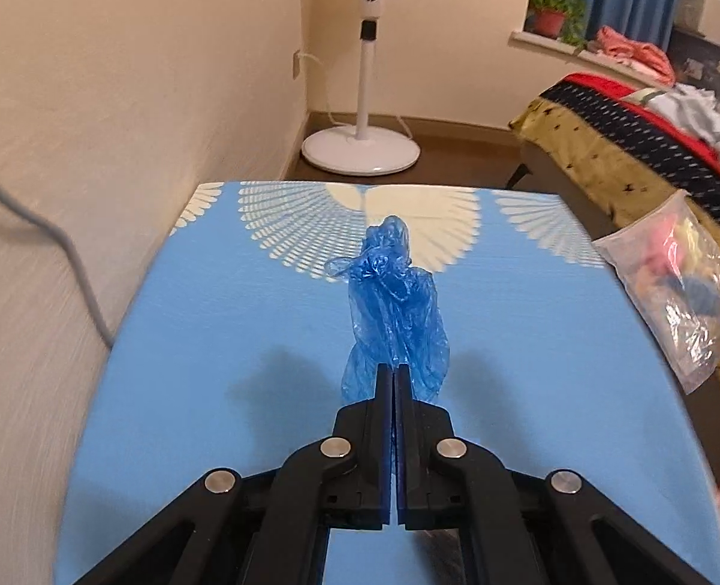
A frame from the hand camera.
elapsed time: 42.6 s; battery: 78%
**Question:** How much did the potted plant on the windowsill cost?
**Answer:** I can't tell its price from a photo.

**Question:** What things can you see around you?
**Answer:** A blue plastic bag, a blue patterned surface, a white stand, a clear bag, a bed, a potted plant and a cable.

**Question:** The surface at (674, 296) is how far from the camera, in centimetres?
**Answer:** approximately 13.1 cm

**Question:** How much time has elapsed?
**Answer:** 42.6 s

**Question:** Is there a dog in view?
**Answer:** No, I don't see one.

